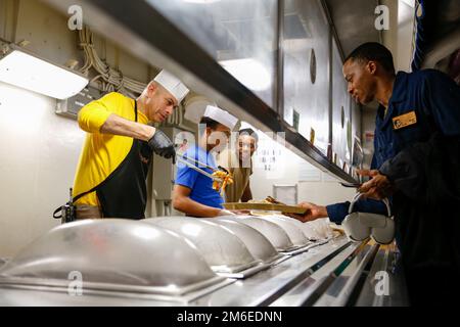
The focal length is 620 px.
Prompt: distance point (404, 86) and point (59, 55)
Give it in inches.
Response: 103.1 in

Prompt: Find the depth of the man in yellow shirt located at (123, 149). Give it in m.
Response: 3.270 m

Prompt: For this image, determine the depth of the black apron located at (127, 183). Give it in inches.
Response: 128.3 in

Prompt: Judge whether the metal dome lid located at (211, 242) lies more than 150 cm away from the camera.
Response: yes

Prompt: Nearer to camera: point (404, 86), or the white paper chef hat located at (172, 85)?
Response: point (404, 86)

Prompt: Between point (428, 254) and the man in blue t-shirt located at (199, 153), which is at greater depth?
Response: the man in blue t-shirt located at (199, 153)

